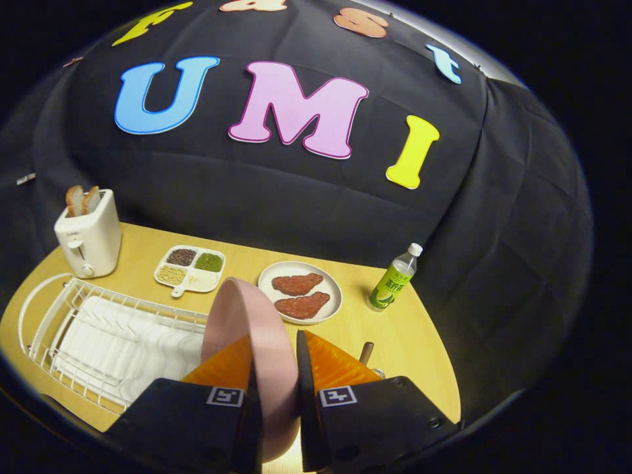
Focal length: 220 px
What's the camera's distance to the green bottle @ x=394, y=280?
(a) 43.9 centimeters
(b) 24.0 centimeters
a

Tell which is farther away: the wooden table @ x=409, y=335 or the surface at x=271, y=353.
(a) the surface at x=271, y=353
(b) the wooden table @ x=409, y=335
b

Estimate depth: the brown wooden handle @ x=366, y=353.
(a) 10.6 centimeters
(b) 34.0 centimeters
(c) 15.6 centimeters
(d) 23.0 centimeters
d

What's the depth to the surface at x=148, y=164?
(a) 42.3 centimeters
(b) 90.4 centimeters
a

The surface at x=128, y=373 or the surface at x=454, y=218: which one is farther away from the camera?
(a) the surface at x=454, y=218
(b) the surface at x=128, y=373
a

